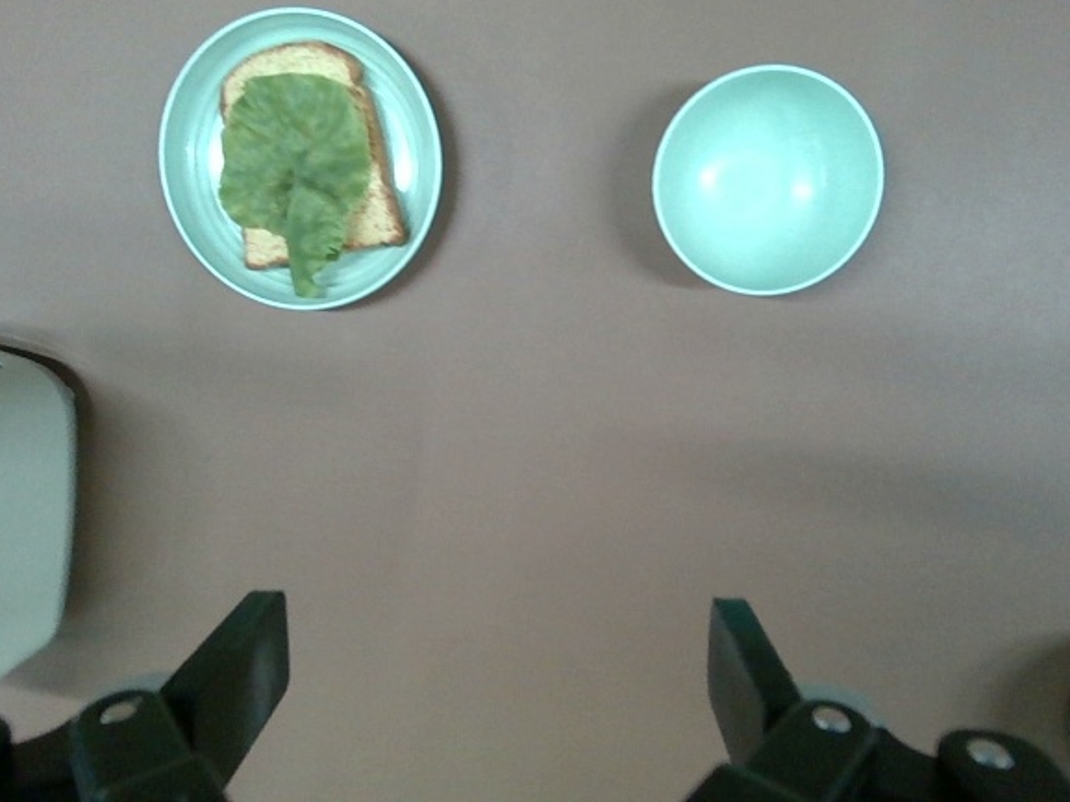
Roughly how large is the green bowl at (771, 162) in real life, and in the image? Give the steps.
True span ≈ 13.6 cm
Edges: (769, 65), (769, 295)
Span in pixels = 295 - 65 = 230 px
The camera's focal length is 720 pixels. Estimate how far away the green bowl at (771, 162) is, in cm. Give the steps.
Depth = focal length · true span / span in pixels = 720 · 13.6 / 230 = 42.6 cm
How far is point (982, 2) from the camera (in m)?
0.450
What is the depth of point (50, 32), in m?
0.512
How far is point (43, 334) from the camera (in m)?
0.551
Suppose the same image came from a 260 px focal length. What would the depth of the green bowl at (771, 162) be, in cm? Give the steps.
Depth = focal length · true span / span in pixels = 260 · 13.6 / 230 = 15.4 cm
